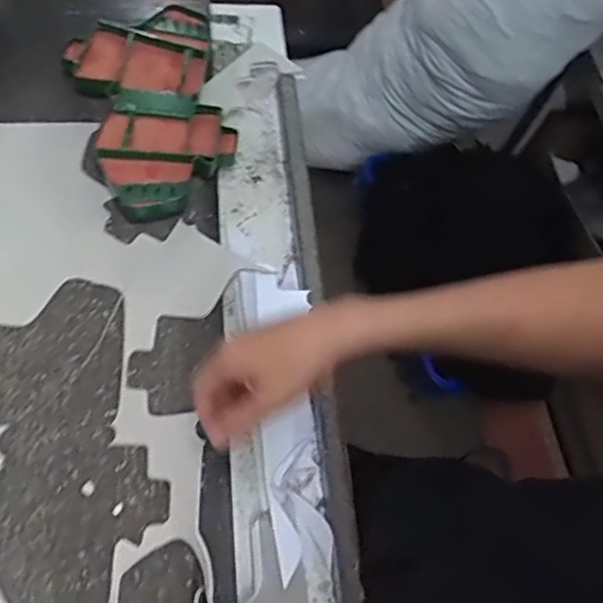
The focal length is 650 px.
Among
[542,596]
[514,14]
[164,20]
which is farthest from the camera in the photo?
[514,14]

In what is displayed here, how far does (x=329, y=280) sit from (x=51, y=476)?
3.919ft

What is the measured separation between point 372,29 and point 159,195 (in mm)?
929

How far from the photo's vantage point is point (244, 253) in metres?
0.762

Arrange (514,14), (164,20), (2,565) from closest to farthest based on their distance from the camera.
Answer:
(2,565)
(164,20)
(514,14)

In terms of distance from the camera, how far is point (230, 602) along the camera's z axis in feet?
2.027

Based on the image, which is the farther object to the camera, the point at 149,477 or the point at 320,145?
the point at 320,145

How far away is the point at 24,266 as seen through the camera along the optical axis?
0.729 meters

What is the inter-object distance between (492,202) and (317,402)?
562 millimetres

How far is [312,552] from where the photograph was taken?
671 millimetres

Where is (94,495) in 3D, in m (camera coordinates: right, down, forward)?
(-0.197, 0.177, 0.635)

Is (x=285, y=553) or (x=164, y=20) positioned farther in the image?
(x=164, y=20)

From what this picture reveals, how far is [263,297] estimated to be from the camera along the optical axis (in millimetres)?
734

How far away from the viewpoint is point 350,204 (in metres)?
1.776

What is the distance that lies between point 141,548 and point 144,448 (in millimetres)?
85

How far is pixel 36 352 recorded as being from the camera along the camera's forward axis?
2.191 feet

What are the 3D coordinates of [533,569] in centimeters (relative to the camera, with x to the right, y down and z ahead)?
(15.2, 17.3, 49.0)

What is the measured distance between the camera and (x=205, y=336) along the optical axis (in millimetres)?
712

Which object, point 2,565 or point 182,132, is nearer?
point 2,565

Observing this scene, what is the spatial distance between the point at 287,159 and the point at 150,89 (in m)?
0.200

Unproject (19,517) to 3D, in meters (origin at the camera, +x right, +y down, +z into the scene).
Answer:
(-0.260, 0.193, 0.618)

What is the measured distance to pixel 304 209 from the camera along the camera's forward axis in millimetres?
784

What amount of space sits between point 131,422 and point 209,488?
99 millimetres
